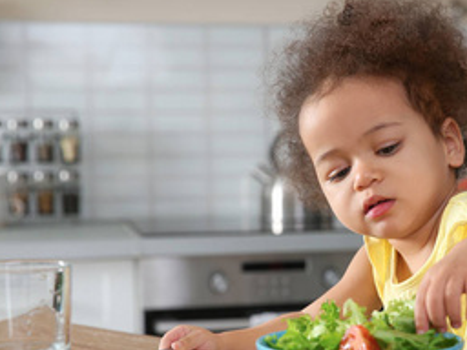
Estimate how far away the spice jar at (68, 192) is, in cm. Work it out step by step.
Edge pixels: (68, 168), (70, 216)
Real span ≈ 14.2 cm
Span in the image = sqrt((70 - 68)^2 + (216 - 168)^2) = 48 px
Focal length ≈ 1030 px
Depth = focal length * real span / span in the image = 1030 * 14.2 / 48 = 304.7 cm
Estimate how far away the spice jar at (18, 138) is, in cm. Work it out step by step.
Edge pixels: (17, 118), (17, 164)
Real span ≈ 13.3 cm
Span in the image = 164 - 118 = 46 px
Depth = focal length * real span / span in the image = 1030 * 13.3 / 46 = 297.8 cm
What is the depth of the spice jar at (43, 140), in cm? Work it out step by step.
Edge pixels: (42, 117), (44, 163)
Real span ≈ 13.4 cm
Span in the image = sqrt((44 - 42)^2 + (163 - 117)^2) = 46 px
Depth = focal length * real span / span in the image = 1030 * 13.4 / 46 = 300.0 cm
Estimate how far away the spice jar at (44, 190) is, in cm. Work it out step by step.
Edge pixels: (42, 169), (45, 216)
Real span ≈ 13.8 cm
Span in the image = sqrt((45 - 42)^2 + (216 - 169)^2) = 47 px
Depth = focal length * real span / span in the image = 1030 * 13.8 / 47 = 302.4 cm
